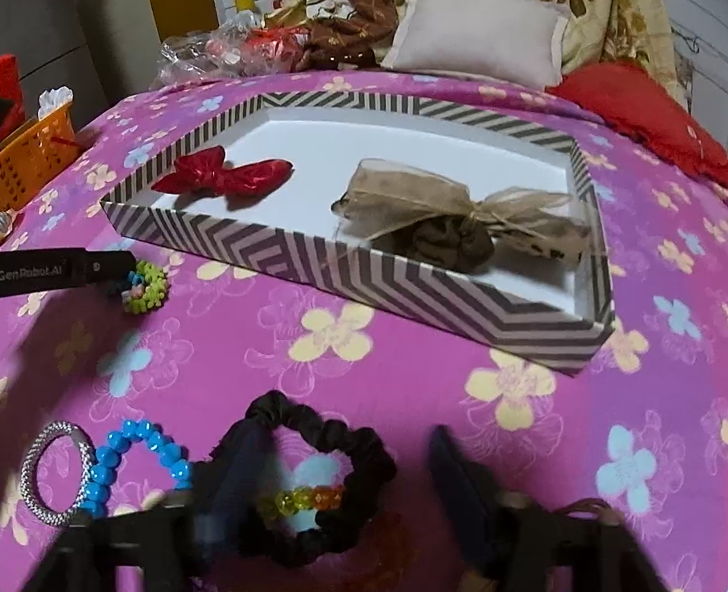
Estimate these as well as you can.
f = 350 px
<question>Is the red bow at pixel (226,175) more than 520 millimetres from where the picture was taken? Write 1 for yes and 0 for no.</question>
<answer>0</answer>
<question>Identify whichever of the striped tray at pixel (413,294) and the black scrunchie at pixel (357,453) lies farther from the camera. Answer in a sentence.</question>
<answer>Depth comparison of the striped tray at pixel (413,294) and the black scrunchie at pixel (357,453): the farther is the striped tray.</answer>
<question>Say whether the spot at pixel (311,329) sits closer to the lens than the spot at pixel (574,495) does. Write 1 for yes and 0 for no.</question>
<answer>0</answer>
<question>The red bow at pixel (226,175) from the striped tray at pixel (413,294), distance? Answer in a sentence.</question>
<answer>The distance separating the red bow at pixel (226,175) and the striped tray at pixel (413,294) is roughly 175 millimetres.</answer>
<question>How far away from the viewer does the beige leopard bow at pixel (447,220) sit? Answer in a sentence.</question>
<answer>In this image, the depth of the beige leopard bow at pixel (447,220) is roughly 148 millimetres.</answer>
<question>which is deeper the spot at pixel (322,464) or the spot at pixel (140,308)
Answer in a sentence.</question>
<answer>Depth comparison of the spot at pixel (322,464) and the spot at pixel (140,308): the farther is the spot at pixel (140,308).</answer>
